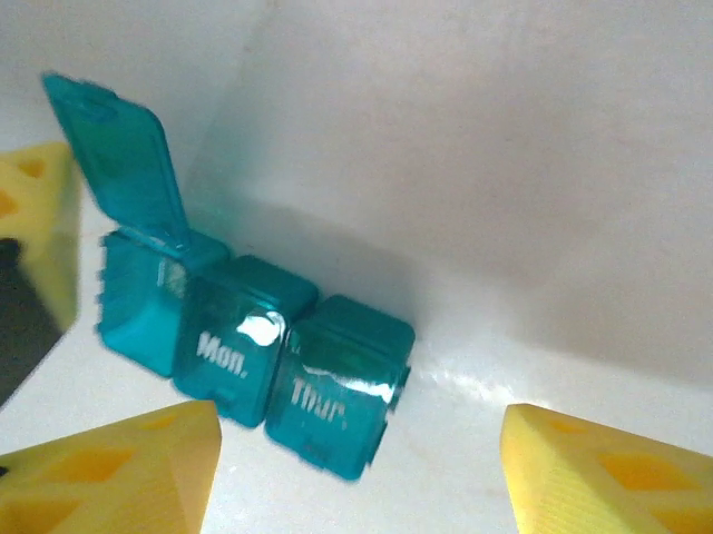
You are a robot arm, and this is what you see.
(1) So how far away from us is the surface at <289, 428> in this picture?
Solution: The z-distance from the camera to the surface at <289, 428> is 0.112 m.
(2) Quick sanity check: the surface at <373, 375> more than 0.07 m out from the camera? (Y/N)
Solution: Y
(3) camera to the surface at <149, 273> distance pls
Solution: The distance between the lens and the surface at <149, 273> is 0.112 m.
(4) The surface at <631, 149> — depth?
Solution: The depth at the surface at <631, 149> is 0.090 m.
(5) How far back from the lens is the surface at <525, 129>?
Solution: The camera sees the surface at <525, 129> at a depth of 0.095 m.
